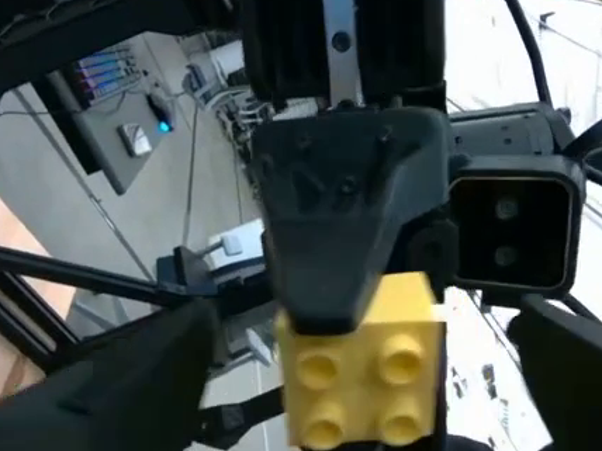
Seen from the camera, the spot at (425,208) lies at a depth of 5 in.
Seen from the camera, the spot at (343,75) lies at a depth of 6 in.
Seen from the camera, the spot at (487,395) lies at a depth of 164 in.
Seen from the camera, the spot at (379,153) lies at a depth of 5 in.
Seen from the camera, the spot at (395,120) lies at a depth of 5 in.
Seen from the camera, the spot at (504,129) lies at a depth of 9 in.
